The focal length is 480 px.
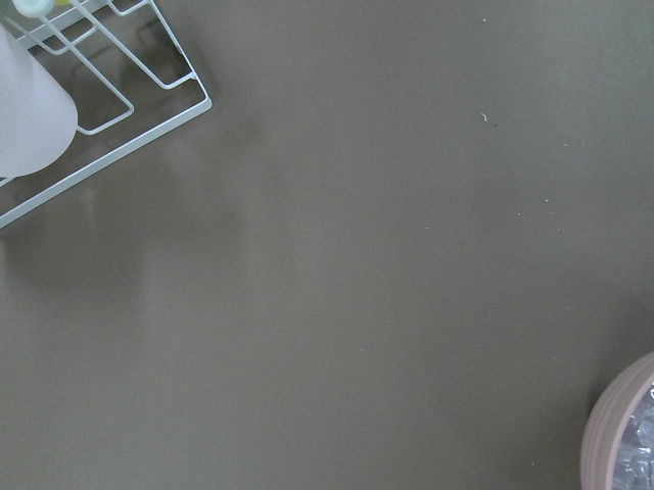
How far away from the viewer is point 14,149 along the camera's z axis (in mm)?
281

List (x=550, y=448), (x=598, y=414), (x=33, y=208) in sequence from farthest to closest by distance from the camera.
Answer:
(x=33, y=208) > (x=550, y=448) > (x=598, y=414)

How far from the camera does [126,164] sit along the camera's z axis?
1.274ft

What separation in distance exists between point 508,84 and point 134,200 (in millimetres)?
322

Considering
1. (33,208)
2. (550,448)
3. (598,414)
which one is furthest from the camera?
(33,208)

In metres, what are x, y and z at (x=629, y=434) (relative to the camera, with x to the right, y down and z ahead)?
(0.191, 0.118, 0.298)

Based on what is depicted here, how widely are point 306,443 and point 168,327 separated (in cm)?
13.9

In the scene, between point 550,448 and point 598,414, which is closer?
point 598,414

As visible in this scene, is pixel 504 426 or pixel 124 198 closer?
pixel 504 426

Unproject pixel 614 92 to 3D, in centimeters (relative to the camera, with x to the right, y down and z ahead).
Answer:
(23.8, -12.9, 39.3)

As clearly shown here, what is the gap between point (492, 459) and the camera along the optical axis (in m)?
0.357

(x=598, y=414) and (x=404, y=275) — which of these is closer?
(x=598, y=414)

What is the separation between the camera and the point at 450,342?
369 mm

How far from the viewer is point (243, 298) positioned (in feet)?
1.229

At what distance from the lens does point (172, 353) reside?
0.370 m

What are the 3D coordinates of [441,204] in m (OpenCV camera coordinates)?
(0.092, -0.035, 0.383)

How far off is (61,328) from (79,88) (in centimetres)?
19.8

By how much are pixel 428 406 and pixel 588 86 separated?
0.293 meters

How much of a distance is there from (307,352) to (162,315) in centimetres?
11.7

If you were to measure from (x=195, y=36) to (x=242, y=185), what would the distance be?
136mm

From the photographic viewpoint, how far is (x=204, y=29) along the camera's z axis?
40.2 centimetres

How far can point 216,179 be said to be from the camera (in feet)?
1.268

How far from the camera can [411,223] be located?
0.381m
